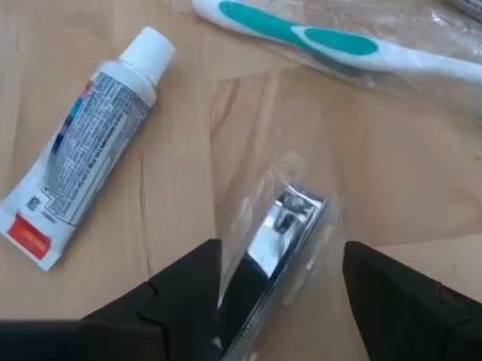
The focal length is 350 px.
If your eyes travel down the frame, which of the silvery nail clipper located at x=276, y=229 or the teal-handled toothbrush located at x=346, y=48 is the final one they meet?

the silvery nail clipper

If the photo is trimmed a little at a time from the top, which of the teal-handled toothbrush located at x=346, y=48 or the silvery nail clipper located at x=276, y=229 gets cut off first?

the teal-handled toothbrush

